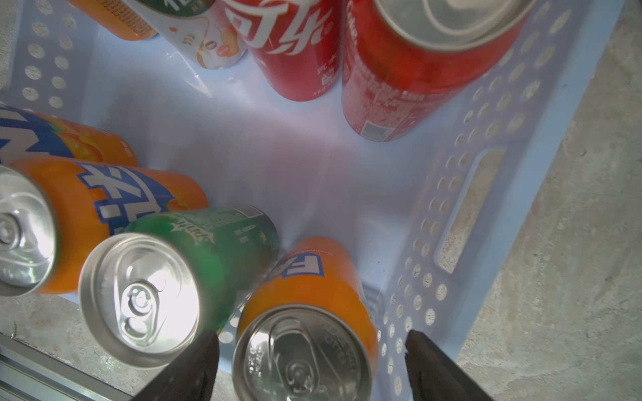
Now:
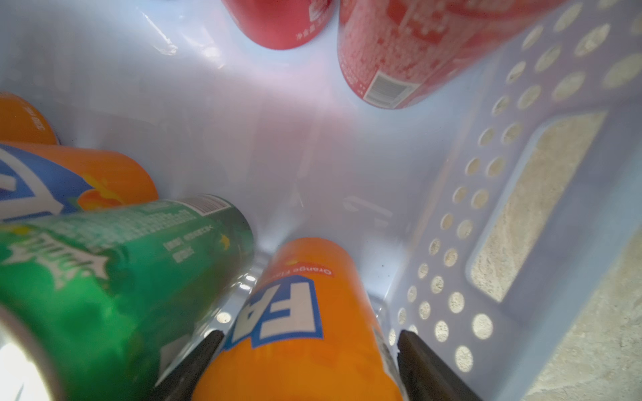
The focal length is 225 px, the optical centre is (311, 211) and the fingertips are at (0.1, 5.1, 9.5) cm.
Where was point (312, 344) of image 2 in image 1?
[317, 278]
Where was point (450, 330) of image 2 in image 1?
[423, 299]
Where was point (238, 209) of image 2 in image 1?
[268, 216]
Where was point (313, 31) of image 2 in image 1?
[324, 90]
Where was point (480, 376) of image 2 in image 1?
[439, 326]
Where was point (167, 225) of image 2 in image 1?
[233, 221]
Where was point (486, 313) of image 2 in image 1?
[444, 283]
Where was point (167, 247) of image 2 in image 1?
[236, 234]
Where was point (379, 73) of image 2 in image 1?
[367, 121]
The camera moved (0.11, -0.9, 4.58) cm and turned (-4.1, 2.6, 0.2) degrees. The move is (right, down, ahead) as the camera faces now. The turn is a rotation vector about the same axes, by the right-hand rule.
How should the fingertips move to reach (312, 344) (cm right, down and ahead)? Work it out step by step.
Same point in image 1: (317, 278)
Lens distortion: small
Corrected for the turn = (317, 278) rotated by (4.1, -2.6, -0.2) degrees = (307, 261)
Shift in y = 261 − 344 = -83 px
Pixels from centre = 261 − 211 = 50 px
Depth = (focal length × move down − pixels from centre × move ahead) ÷ shift = (225 × (-0.9) − 50 × 4.58) ÷ (-83) = (-202.5 − 229) ÷ (-83) = -431.5 ÷ (-83) = 5.2 cm
Right of the camera ≈ 0.0 cm
Down from the camera ≈ 2.8 cm
From the fingertips = (right, down, depth) − fingertips = (0.0, 2.8, 5.2) − (0.1, 5.1, 9.5) = (-0.1, -2.3, -4.3) cm
Would the fingertips close on that exact spot? no
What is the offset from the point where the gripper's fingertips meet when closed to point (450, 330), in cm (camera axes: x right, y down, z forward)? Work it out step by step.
Same point in image 1: (423, 299)
Lens distortion: small
Corrected for the turn = (423, 299) rotated by (4.1, -2.6, -0.2) degrees = (408, 279)
Shift in y = 279 − 330 = -51 px
Pixels from centre = 279 − 211 = 68 px
Depth = (focal length × move down − pixels from centre × move ahead) ÷ shift = (225 × (-0.9) − 68 × 4.58) ÷ (-51) = (-202.5 − 311.44) ÷ (-51) = -513.94 ÷ (-51) = 10.1 cm
Right of the camera ≈ 6.3 cm
Down from the camera ≈ 5.0 cm
From the fingertips = (right, down, depth) − fingertips = (6.3, 5.0, 10.1) − (0.1, 5.1, 9.5) = (6.2, -0.1, 0.6) cm
Would the fingertips close on that exact spot? no
